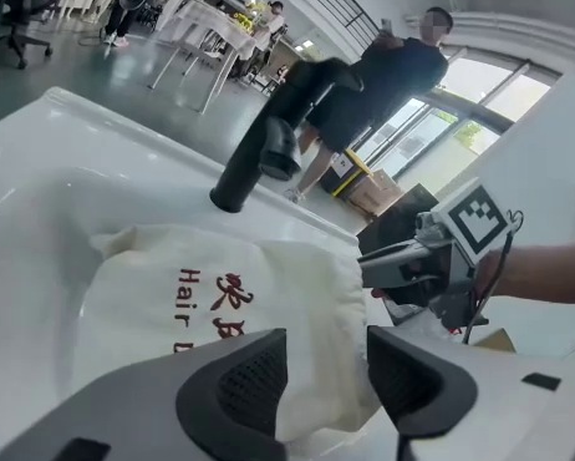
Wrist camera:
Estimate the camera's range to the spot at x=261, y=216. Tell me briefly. Roughly 10.4 in from the viewpoint.
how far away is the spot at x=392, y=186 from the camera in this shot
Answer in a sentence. It's about 92.0 in away.
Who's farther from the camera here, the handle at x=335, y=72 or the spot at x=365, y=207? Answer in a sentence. It would be the spot at x=365, y=207.
